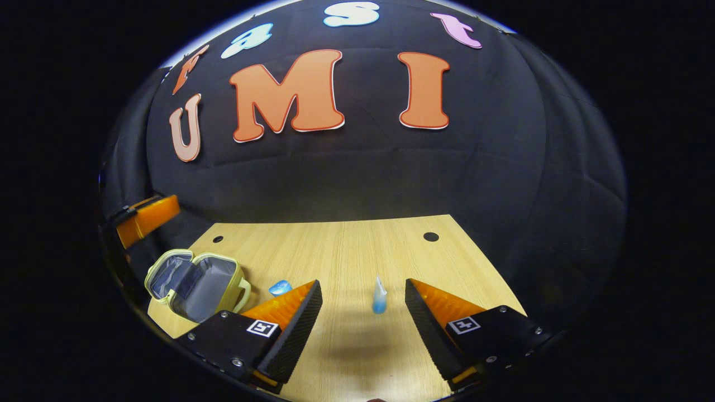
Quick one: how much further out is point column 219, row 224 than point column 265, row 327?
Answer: Approx. 60.1 centimeters
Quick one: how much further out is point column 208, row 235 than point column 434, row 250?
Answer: Approx. 9.1 centimeters
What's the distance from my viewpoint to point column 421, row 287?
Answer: Approx. 12.6 centimeters
